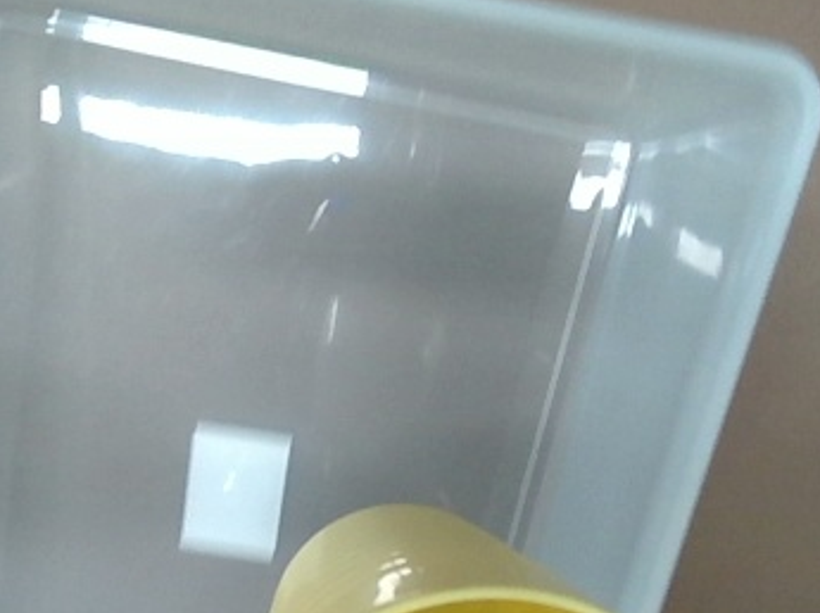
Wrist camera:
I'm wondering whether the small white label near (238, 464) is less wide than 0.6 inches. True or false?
False

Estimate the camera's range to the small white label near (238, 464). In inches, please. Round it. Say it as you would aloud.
Thirteen inches

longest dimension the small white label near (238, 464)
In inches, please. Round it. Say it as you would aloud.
Two inches

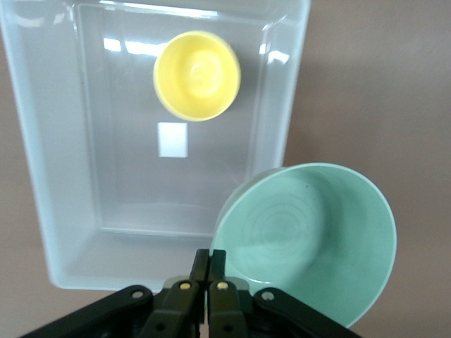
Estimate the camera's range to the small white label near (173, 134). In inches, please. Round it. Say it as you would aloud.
Fourteen inches

